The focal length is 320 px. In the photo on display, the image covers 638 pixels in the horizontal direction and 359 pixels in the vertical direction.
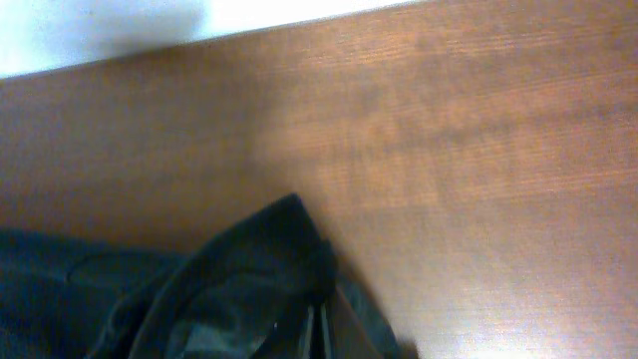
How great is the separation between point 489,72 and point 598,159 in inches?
3.44

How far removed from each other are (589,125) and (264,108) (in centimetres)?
22.0

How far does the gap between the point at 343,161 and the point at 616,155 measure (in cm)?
17.3

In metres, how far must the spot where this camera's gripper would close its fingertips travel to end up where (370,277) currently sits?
0.14

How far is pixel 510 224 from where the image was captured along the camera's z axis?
21.0 cm

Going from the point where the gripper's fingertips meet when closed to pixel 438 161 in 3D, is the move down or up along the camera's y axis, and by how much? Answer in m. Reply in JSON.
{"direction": "up", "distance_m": 0.047}

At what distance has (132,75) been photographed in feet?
0.88

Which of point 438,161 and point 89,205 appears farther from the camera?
point 89,205

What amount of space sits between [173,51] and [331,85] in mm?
135

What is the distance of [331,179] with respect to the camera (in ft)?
0.76

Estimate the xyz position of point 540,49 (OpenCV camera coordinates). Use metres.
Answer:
(0.152, -0.087, 0.216)

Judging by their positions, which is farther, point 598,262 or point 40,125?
point 40,125

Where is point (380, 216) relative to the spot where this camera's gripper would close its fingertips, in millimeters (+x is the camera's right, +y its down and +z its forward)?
(45, -8, 130)

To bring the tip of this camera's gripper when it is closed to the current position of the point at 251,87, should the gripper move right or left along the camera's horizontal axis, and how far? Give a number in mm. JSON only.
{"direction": "left", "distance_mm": 49}

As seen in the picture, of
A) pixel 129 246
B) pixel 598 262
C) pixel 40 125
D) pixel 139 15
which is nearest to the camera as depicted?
pixel 598 262

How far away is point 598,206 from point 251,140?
0.24 meters

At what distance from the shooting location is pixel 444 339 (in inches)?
8.28

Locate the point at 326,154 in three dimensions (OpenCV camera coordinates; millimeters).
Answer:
(7, -18, 235)

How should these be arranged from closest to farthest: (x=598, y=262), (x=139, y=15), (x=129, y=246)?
(x=598, y=262)
(x=139, y=15)
(x=129, y=246)

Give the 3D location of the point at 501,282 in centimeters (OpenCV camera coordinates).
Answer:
(12.0, 6.7, 20.7)

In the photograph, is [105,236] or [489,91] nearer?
[489,91]

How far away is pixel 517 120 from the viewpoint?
0.21 m

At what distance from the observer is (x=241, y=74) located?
0.25m

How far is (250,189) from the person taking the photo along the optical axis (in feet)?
0.80

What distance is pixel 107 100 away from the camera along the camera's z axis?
271 millimetres

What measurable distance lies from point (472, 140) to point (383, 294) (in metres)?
0.12

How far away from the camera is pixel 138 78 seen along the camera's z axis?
268mm
